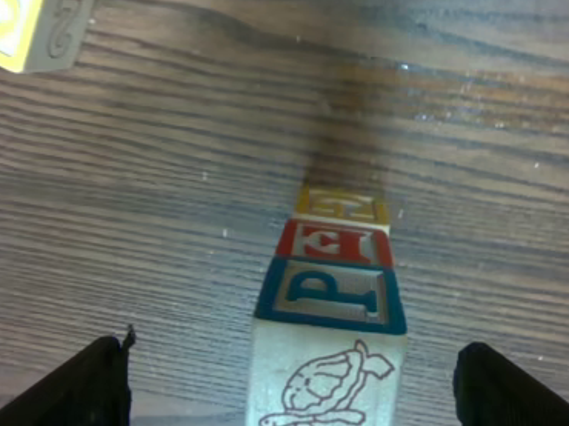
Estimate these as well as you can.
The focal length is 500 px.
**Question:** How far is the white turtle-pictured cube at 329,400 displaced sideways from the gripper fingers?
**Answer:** right 0.5 centimetres

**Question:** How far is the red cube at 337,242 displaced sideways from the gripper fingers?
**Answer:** right 0.9 centimetres

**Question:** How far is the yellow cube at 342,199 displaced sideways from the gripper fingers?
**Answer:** right 1.2 centimetres

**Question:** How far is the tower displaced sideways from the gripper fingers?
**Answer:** right 0.5 centimetres

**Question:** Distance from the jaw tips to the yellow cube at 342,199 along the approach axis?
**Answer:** 8.2 centimetres

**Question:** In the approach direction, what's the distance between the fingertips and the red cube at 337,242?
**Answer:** 4.3 centimetres

